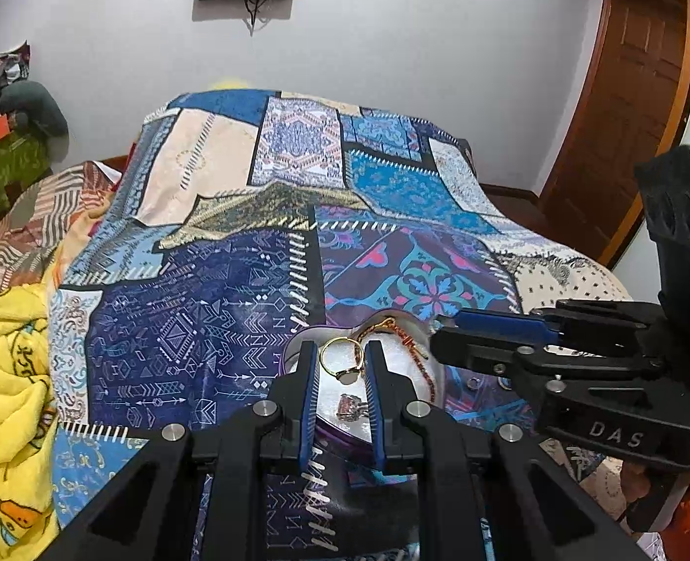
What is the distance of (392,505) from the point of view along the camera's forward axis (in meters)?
0.13

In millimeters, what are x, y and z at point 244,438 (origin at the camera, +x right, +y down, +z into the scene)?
(-26, 40, 67)

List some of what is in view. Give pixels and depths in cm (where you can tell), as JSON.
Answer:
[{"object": "heart-shaped box", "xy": [342, 438], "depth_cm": 13.7}, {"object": "wooden door", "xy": [638, 105]}, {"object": "yellow blanket", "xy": [2, 376]}, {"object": "red-gold bracelet", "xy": [414, 349]}, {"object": "small ring", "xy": [474, 382]}, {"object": "gold ring", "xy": [342, 363]}]

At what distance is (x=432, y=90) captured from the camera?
4.212 feet

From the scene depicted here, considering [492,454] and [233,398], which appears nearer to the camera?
[492,454]

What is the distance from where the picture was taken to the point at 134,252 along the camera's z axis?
25.2 centimetres

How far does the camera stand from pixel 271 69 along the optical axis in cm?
105.6

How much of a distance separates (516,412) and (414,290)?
135 millimetres

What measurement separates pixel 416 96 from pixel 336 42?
495mm

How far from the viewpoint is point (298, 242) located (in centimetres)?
26.6

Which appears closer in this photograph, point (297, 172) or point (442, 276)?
point (442, 276)

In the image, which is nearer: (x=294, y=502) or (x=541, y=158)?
(x=294, y=502)

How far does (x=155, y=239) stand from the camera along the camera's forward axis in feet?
0.88

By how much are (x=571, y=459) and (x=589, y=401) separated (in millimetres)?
177

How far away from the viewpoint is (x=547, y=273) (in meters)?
0.31

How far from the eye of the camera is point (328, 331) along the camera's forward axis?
0.19 m

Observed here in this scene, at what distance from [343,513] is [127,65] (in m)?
1.56

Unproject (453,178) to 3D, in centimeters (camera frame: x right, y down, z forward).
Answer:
(25.1, -23.4, 63.9)
